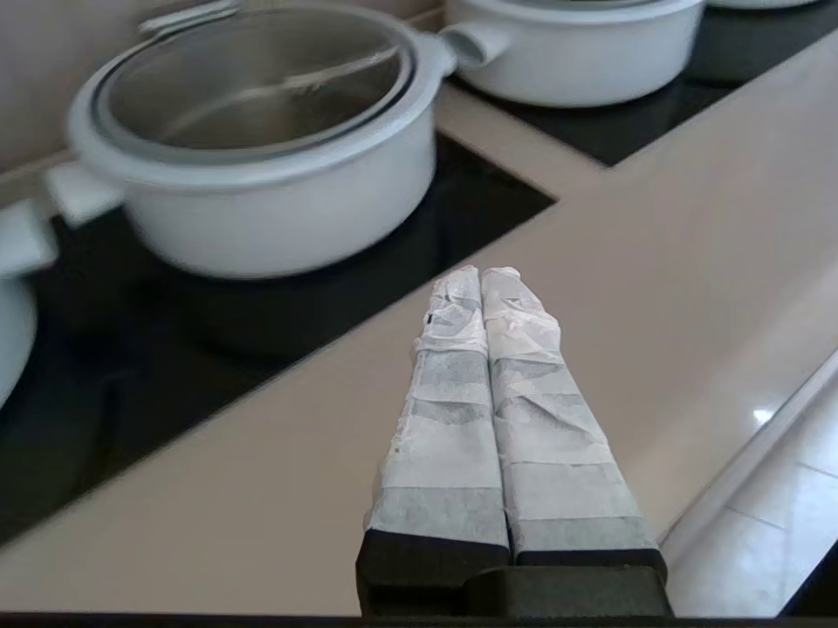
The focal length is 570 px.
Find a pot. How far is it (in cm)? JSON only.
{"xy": [282, 204], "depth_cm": 45.7}
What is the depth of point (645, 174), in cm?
59.2
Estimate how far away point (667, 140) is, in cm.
62.8
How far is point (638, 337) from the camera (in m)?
0.459
